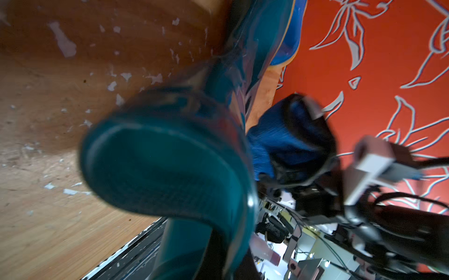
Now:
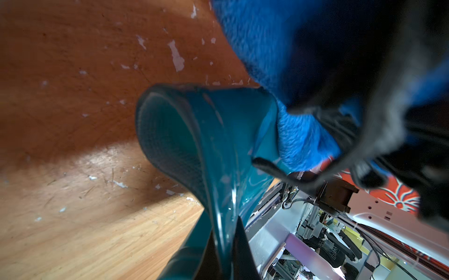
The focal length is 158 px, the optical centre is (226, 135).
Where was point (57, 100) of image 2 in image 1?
out of view
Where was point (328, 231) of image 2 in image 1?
[270, 215]
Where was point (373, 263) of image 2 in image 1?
[297, 235]
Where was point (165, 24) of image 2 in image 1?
[39, 1]
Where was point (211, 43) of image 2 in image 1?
[115, 32]
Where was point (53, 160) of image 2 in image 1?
out of view
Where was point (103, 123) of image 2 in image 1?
out of view
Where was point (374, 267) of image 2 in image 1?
[298, 238]
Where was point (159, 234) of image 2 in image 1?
[59, 240]
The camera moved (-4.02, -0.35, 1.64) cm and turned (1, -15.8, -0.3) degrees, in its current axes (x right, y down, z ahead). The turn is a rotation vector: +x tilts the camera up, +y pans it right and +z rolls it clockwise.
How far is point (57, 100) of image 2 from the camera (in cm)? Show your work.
In image 1: out of view, so can't triangulate
Depth by eye: about 8.3 cm
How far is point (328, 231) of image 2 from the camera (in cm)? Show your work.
In image 1: (270, 215)
Lens distortion: small, but non-square pixels can throw off triangulation
Depth by eye: about 117.0 cm
